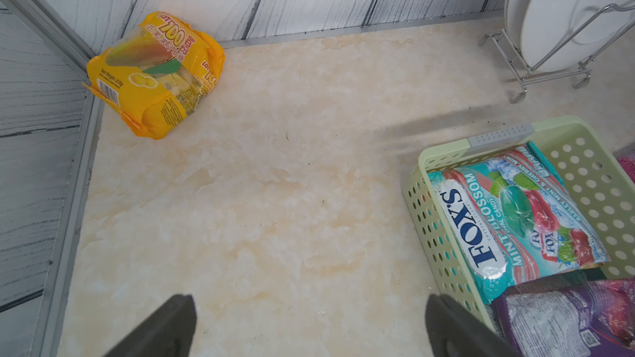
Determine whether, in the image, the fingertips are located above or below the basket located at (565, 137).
Below

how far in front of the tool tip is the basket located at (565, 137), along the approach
About 0.222 meters

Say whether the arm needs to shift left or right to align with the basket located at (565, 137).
Right

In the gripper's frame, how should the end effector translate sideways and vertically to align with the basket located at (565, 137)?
Right by 0.320 meters, down by 0.027 meters

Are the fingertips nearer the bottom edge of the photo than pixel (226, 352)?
No

